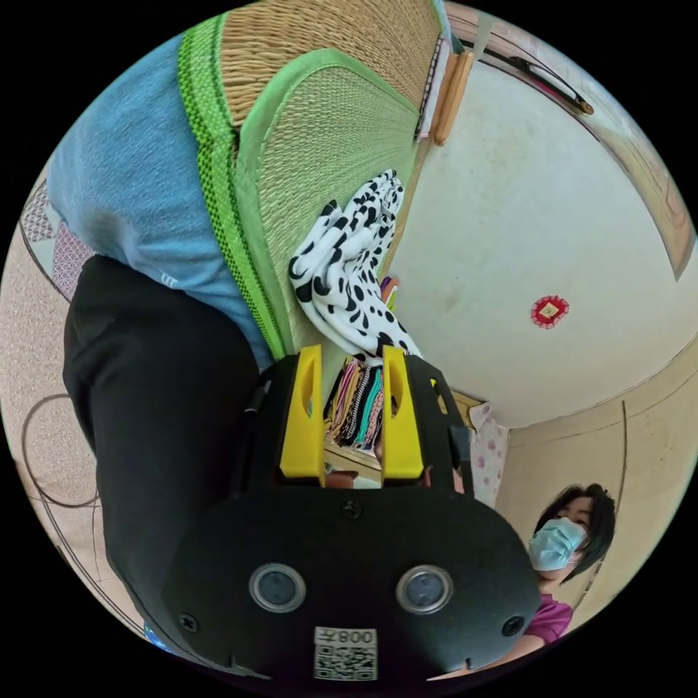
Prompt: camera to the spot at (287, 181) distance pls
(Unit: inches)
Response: approx. 5 inches

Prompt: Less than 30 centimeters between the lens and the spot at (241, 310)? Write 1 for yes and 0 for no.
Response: 1

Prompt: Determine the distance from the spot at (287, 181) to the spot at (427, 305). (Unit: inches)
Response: approx. 78 inches

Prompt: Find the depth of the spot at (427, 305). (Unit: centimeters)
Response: approx. 191 centimeters

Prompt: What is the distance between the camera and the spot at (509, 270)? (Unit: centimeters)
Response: approx. 122 centimeters

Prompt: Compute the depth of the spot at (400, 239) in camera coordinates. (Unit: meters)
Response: approx. 1.45 meters

